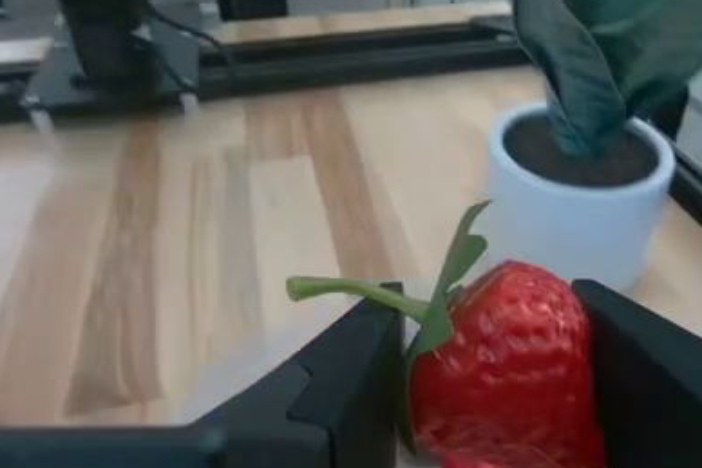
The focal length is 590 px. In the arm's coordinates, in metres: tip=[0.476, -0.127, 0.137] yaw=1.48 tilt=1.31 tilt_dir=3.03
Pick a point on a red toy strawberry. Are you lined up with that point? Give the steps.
Red toy strawberry: pixel (500, 398)
Where the gripper would land if lowered vertically: (490, 303)
Gap right in the picture ≈ -0.002 m
Gap up in the picture ≈ -0.026 m
Picture right, in the arm's axes = (cos(yaw), sin(yaw)) = (cos(1.48), sin(1.48)) = (0.091, 0.996)
Picture up, in the arm's axes = (-sin(yaw), cos(yaw)) = (-0.996, 0.091)
Move = gap right × picture right + gap up × picture up = -0.002 × (0.091, 0.996) + (-0.026) × (-0.996, 0.091) = (0.026, -0.004) m
Goal = tip + move = (0.476, -0.127) + (0.026, -0.004) = (0.502, -0.131) m
Length of the move = √(0.026² + (-0.004)²) = 0.026 m
Lined up (within 0.02 m)? 0.026 ≥ 0.02, so no
